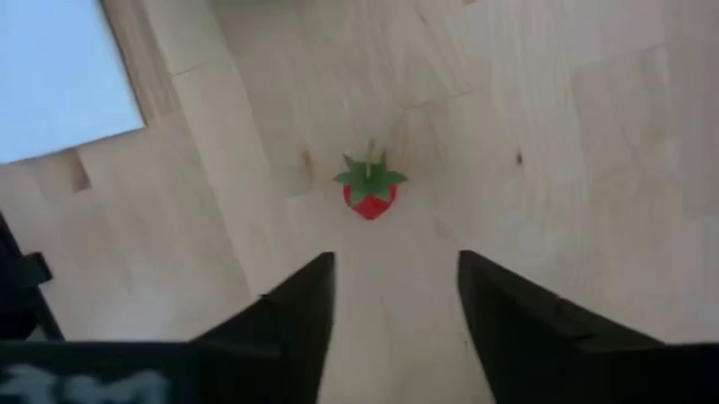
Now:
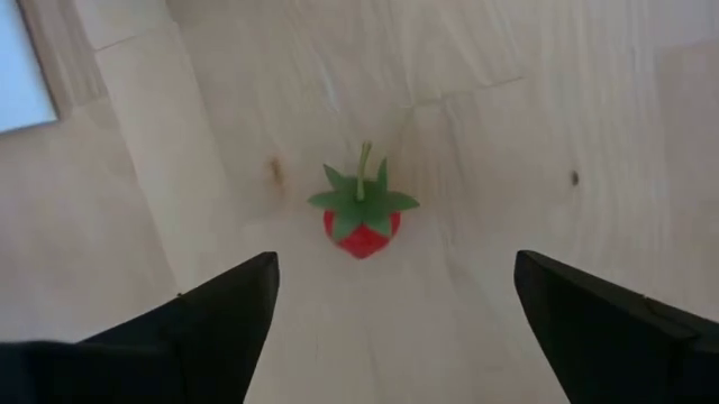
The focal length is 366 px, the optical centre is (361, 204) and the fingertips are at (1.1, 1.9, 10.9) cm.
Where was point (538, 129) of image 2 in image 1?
[492, 125]
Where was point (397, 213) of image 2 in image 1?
[394, 185]
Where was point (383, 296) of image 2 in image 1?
[387, 247]
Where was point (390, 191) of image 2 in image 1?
[388, 171]
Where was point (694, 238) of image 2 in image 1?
[604, 200]
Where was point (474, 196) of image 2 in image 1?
[449, 173]
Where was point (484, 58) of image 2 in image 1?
[453, 76]
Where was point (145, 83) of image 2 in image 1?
[210, 99]
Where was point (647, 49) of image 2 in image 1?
[565, 68]
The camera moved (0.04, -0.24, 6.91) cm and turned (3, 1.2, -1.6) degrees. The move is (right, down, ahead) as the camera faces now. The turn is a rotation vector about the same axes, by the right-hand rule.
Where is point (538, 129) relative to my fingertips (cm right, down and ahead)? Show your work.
In image 1: (492, 125)
Lens distortion: small
Corrected for the turn = (492, 125) rotated by (-3, -1.2, 1.6) degrees = (484, 149)
Disparity in x = 484 - 538 = -54 px
Pixels from centre = 484 - 361 = 123 px
Depth = (focal length * move right - pixels from centre * move ahead) / disparity = (366 * 0.04 - 123 * 6.91) / (-54) = (14.64 - 849.93) / (-54) = -835.29 / (-54) = 15.5 cm
Right of the camera = (x - centre x) * depth / focal length = (538 - 361) * 15.5 / 366 = 7.5 cm
Down from the camera = (y - centre y) * depth / focal length = (129 - 204) * 15.5 / 366 = -3.2 cm
Offset = (right, down, depth) - fingertips = (7.5, -3.2, 15.5) - (1.1, 1.9, 10.9) = (6.4, -5.1, 4.6) cm
Would closing now pinch that exact spot? no
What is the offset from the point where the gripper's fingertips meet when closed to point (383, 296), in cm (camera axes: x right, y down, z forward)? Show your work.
In image 1: (387, 247)
Lens distortion: small
Corrected for the turn = (387, 247) rotated by (-3, -1.2, 1.6) degrees = (378, 267)
Disparity in y = 267 - 296 = -29 px
Pixels from centre = 267 - 204 = 63 px
Depth = (focal length * move down - pixels from centre * move ahead) / disparity = (366 * (-0.24) - 63 * 6.91) / (-29) = (-87.84 - 435.33) / (-29) = -523.17 / (-29) = 18.0 cm
Right of the camera = (x - centre x) * depth / focal length = (383 - 361) * 18.0 / 366 = 1.1 cm
Down from the camera = (y - centre y) * depth / focal length = (296 - 204) * 18.0 / 366 = 4.5 cm
Offset = (right, down, depth) - fingertips = (1.1, 4.5, 18.0) - (1.1, 1.9, 10.9) = (0.0, 2.6, 7.1) cm
Would closing now pinch that exact spot? no
